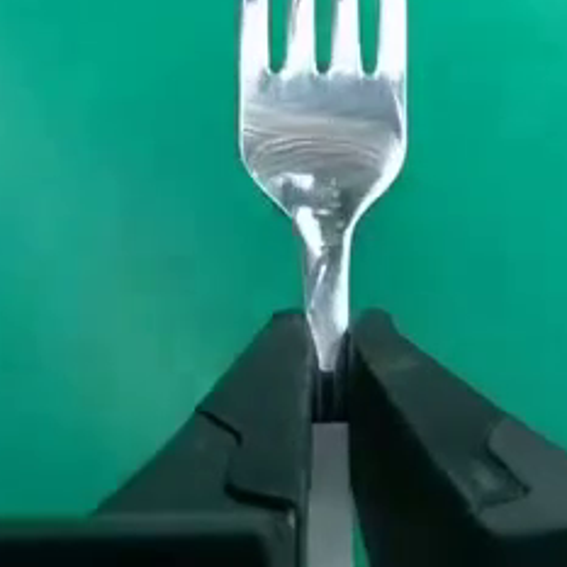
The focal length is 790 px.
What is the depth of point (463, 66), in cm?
16.3
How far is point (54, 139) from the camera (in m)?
0.166
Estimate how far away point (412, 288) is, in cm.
15.2
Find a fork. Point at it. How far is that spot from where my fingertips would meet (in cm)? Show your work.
Where the fingertips would meet: at (348, 362), depth ≈ 10.9 cm
Fork: at (324, 115), depth ≈ 11.4 cm
Ahead = object depth - fingertip depth = 11.4 - 10.9 = 0.5 cm
Right of the fingertips ≈ -0.3 cm
Down from the fingertips ≈ -3.5 cm
Straight-line distance = sqrt(ahead^2 + right^2 + down^2) = sqrt(0.5^2 + (-0.3)^2 + (-3.5)^2) = 3.5 cm
